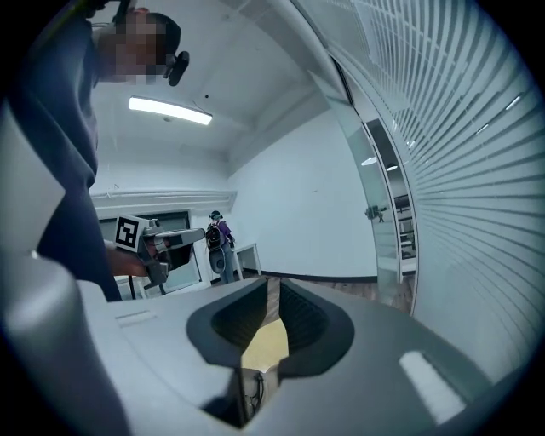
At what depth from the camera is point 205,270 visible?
8.532ft

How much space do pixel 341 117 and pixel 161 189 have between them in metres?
2.719

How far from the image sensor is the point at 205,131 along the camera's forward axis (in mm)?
2313

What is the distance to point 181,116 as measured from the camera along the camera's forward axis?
4.247ft

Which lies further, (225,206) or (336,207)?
(225,206)

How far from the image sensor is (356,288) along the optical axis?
54.64 inches

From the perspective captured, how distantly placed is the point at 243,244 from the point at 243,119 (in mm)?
2631

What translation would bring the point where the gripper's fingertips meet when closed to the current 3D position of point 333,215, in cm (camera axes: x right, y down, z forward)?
(81.9, -6.2, 155.1)

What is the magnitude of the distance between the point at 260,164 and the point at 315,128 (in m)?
1.216

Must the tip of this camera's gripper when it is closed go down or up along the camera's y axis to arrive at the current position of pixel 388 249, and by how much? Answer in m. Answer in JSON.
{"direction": "down", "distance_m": 0.225}

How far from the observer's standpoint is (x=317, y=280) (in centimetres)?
187.8

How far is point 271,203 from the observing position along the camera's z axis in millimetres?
2341

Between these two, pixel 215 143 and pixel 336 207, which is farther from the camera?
pixel 215 143

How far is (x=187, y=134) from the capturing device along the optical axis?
2.195 meters

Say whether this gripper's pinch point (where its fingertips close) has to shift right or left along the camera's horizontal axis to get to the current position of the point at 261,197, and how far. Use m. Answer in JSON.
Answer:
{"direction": "left", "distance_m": 0.224}

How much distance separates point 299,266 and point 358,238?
1.077m

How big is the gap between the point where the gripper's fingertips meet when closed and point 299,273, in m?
2.253

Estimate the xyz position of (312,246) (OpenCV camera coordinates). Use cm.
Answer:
(60.1, 47.4, 189.6)

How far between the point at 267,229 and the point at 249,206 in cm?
67.3

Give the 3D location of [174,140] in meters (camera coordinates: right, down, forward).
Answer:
(-2.224, -1.671, 2.205)

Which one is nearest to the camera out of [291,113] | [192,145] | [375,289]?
[375,289]

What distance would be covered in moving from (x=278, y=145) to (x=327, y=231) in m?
1.664

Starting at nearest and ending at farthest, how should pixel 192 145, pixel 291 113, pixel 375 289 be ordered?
pixel 375 289, pixel 291 113, pixel 192 145

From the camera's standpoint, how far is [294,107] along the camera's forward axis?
1.841m

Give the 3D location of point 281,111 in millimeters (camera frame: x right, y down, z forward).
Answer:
(143, -1931, 2010)

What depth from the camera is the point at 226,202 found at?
127.61 inches

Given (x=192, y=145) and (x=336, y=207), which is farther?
(x=192, y=145)
